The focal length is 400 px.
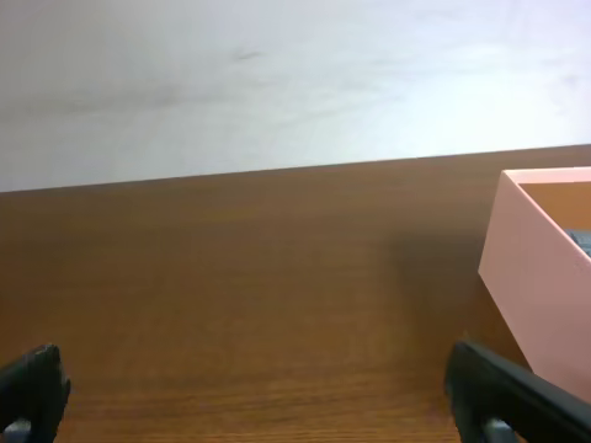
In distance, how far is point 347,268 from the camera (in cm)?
39.8

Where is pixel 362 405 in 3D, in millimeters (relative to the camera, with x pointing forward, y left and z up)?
(270, -44, -123)

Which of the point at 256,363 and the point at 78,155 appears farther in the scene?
the point at 78,155

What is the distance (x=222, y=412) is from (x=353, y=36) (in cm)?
48.4

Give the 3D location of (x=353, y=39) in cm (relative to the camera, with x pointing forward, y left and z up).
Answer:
(54.4, -7.7, 24.4)

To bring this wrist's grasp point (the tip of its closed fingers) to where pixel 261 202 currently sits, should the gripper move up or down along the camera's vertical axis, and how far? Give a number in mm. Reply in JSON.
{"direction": "up", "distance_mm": 59}

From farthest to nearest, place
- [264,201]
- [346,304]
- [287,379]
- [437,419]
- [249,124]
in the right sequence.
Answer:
1. [249,124]
2. [264,201]
3. [346,304]
4. [287,379]
5. [437,419]

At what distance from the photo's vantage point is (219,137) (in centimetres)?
59.8

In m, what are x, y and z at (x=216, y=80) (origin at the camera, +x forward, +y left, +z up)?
(0.558, 0.113, 0.200)

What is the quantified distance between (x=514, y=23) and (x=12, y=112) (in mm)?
714

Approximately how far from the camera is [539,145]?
0.633 metres

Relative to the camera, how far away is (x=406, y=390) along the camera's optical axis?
0.915 ft

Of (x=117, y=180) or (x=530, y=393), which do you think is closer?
(x=530, y=393)

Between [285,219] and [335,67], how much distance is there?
233 millimetres

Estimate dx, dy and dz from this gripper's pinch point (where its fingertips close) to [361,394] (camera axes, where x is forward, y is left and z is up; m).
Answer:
(0.182, -0.054, -0.084)

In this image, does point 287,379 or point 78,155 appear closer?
point 287,379

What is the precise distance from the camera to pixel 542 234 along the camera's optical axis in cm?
28.1

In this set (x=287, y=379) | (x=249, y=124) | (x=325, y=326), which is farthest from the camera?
(x=249, y=124)

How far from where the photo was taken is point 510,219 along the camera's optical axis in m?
0.324

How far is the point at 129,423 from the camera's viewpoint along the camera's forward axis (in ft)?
0.854

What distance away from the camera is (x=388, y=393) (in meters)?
0.277

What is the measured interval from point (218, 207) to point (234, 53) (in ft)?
0.700

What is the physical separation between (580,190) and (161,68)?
0.500 metres

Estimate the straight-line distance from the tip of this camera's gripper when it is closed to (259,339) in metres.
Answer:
0.238

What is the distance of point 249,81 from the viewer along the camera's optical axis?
562 mm

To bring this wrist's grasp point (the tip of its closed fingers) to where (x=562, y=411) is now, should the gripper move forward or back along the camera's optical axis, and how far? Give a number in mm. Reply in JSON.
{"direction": "back", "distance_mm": 29}

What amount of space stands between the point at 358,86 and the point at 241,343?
40.8cm
